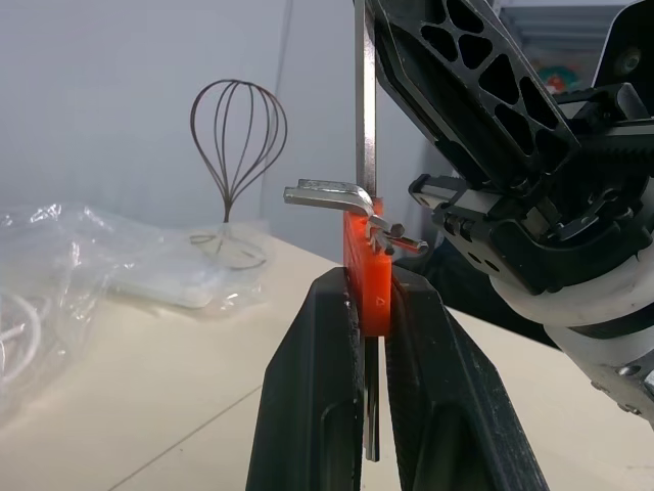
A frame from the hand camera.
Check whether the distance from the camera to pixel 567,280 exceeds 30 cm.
no
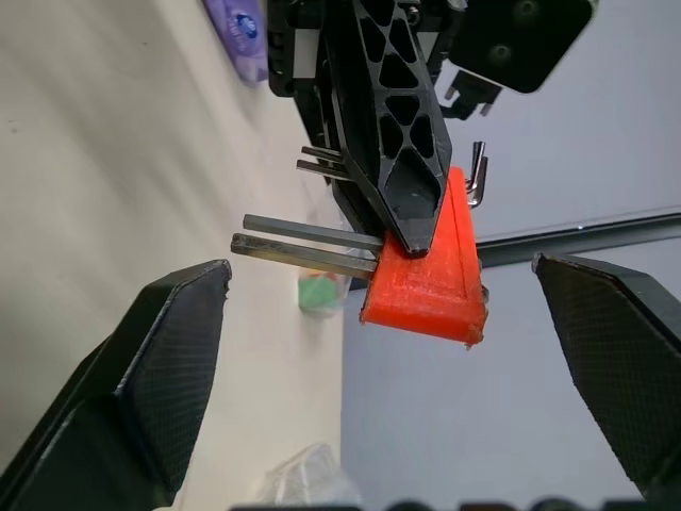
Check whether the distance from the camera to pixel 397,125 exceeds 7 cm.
yes
